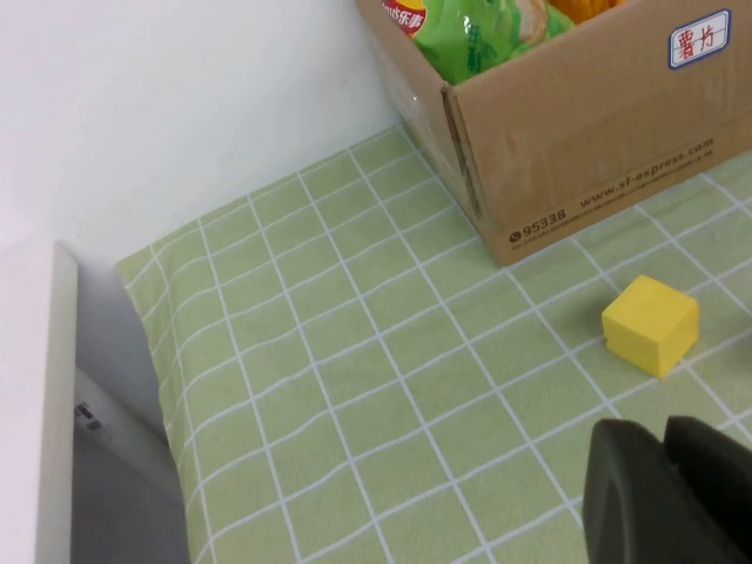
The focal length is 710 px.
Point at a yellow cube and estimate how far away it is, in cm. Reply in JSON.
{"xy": [651, 323], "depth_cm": 38.7}
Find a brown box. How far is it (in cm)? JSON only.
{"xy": [612, 112], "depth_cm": 41.8}
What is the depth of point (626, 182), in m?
0.468
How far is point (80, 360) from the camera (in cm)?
73.2
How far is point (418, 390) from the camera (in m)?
0.448
